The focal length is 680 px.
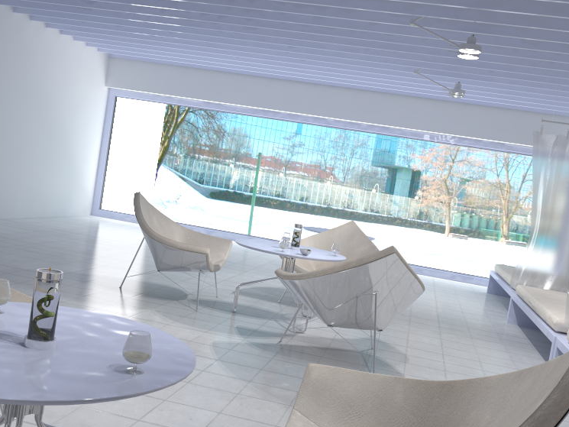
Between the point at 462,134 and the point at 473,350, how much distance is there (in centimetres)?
492

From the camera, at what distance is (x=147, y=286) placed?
5.49 meters

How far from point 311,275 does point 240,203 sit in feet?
26.3

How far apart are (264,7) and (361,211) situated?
19.6ft

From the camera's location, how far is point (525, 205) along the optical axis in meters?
10.9

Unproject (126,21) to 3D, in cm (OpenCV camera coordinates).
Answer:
(-178, -217, 765)

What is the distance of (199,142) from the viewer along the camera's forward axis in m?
12.0

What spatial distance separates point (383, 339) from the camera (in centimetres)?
488

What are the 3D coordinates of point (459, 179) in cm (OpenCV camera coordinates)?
(286, -55, 1108)

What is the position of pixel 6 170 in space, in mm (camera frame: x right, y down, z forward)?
(-3408, -524, 8304)

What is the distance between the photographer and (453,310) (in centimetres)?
678

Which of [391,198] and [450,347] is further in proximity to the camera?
[391,198]

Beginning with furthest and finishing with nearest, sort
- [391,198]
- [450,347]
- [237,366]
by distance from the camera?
[391,198] → [450,347] → [237,366]

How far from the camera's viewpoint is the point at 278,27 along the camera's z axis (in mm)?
6588

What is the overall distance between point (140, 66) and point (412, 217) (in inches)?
195

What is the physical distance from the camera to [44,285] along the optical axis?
160 centimetres

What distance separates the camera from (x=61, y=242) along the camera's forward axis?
7150 mm

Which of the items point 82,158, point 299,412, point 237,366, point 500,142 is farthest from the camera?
point 82,158

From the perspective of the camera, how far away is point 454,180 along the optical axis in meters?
11.1

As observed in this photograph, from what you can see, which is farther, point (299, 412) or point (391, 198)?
point (391, 198)

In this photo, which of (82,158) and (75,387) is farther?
(82,158)

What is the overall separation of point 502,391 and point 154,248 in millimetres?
3430

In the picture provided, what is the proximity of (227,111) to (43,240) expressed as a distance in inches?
154
